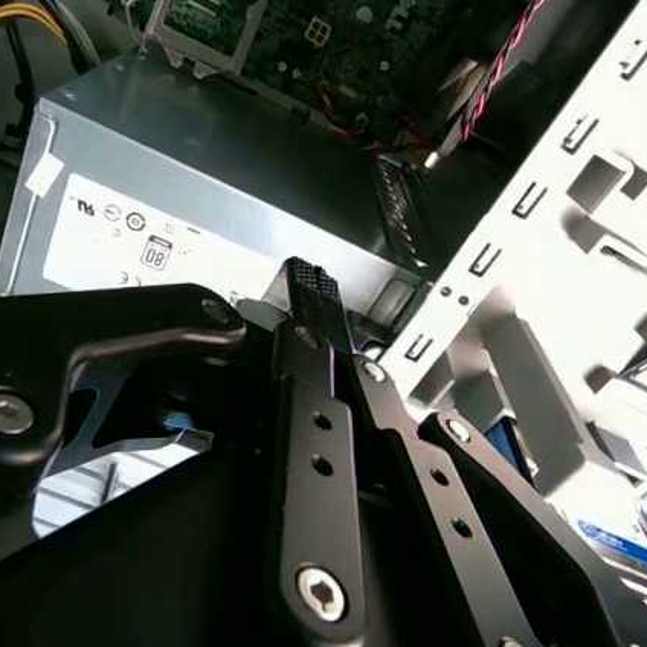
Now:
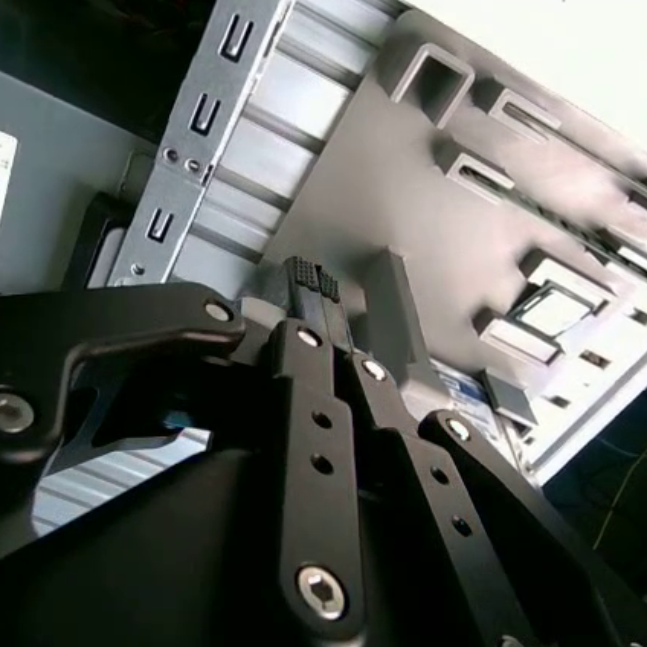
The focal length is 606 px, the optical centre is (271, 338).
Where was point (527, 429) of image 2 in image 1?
[639, 481]
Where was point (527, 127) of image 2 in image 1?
out of view
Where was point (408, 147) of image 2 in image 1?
[545, 223]
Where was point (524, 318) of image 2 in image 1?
[637, 377]
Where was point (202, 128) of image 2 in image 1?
[478, 271]
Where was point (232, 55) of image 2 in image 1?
[522, 213]
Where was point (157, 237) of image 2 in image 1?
[413, 357]
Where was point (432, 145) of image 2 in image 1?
[568, 222]
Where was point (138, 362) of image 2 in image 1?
on the gripper
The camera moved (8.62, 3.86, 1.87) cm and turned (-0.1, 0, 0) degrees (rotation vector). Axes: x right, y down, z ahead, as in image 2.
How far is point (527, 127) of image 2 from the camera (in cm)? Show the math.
In image 1: out of view, so can't triangulate
Depth ~ 30.6 cm
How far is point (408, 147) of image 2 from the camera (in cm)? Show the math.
In image 1: (545, 223)
Lens distortion: small
Corrected for the turn = (545, 223) rotated by (0.1, 0, 0) degrees = (545, 222)
Disparity in x = 545 - 408 = 137 px
Pixels from centre = 545 - 271 = 274 px
Depth = (focal length * move right - pixels from centre * move ahead) / disparity = (606 * 8.62 - 274 * 1.87) / 137 = (5223.72 - 512.38) / 137 = 4711.34 / 137 = 34.4 cm
